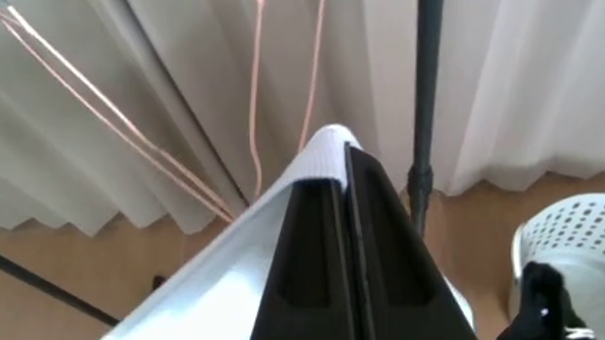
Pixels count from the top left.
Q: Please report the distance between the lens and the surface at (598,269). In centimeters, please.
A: 121.9
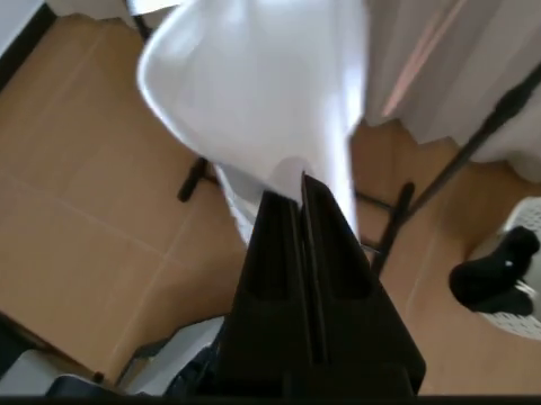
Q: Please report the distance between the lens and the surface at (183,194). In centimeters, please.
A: 141.6
